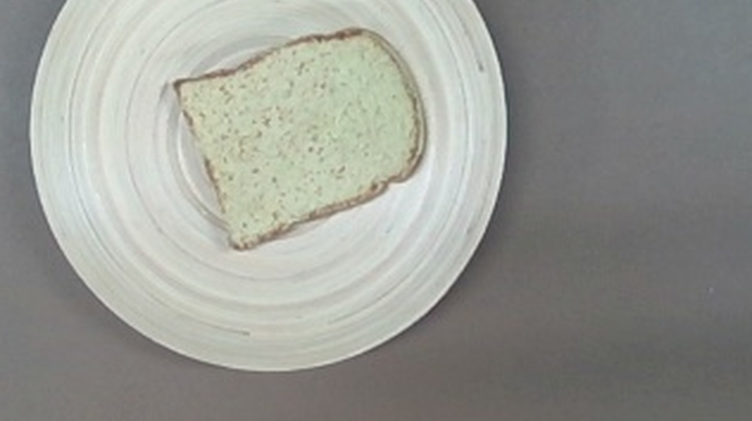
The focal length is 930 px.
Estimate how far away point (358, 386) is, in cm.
65.6
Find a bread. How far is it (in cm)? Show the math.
Position in the image: (305, 132)
Edges: (205, 168), (417, 90)
Span in pixels = √((417 − 205)² + (168 − 90)²) = 226 px
True span ≈ 14.4 cm
Distance from the camera = focal length × true span ÷ span in pixels = 930 × 14.4 ÷ 226 = 59.3 cm
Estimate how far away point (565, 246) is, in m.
0.64
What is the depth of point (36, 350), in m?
0.65
